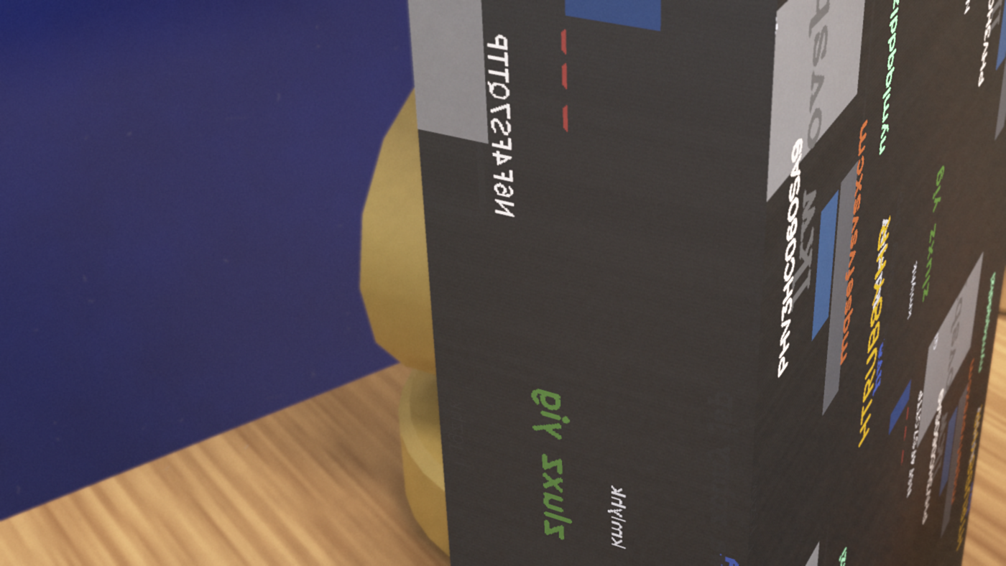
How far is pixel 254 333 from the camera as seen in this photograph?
2.801 feet

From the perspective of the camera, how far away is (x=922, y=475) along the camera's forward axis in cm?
36.2

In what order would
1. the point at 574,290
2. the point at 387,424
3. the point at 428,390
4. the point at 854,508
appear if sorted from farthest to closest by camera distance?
the point at 387,424, the point at 428,390, the point at 854,508, the point at 574,290

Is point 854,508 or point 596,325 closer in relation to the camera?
point 596,325

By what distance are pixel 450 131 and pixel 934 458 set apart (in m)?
0.191

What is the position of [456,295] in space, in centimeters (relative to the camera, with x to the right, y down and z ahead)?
(-0.7, 0.2, 24.5)

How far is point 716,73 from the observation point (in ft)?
0.668

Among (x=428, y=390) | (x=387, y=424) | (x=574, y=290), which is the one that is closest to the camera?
(x=574, y=290)

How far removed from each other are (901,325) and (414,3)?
0.131 meters

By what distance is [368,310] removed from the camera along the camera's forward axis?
494 millimetres

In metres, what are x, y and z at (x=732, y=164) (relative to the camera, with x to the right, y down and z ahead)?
(0.031, -0.016, 0.209)

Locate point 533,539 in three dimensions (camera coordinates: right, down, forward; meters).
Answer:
(0.005, 0.043, 0.263)

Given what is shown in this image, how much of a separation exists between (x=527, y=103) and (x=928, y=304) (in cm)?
13.6

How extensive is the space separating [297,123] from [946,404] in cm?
50.4

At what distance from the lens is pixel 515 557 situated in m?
0.267

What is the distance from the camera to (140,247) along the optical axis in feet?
2.595

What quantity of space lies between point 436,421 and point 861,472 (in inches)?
9.32

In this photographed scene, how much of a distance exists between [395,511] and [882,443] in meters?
0.253

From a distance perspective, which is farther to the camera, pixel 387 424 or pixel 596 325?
pixel 387 424

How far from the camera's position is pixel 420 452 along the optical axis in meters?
0.508

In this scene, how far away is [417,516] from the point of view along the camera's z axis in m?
0.522

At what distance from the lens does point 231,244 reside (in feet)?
2.694
